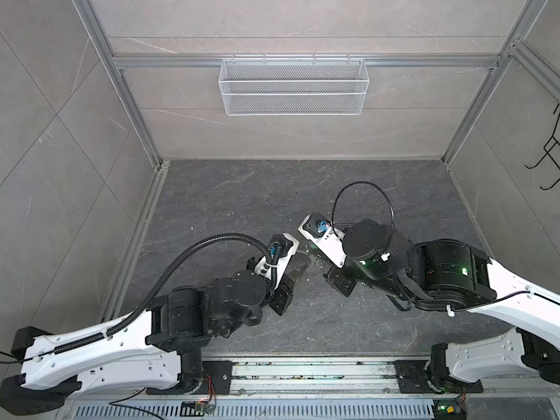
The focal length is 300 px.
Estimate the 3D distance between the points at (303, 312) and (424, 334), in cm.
33.0
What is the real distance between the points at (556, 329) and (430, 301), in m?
0.176
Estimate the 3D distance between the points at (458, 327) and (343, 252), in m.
0.652
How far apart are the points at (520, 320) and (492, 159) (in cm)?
77.9
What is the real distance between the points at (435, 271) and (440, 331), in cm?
57.6
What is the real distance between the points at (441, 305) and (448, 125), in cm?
95.5
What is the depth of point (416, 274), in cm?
39.3
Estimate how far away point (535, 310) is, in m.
0.378
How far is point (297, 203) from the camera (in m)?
1.103
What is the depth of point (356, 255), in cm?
38.5
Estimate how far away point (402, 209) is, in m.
1.098
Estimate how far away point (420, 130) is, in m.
1.164
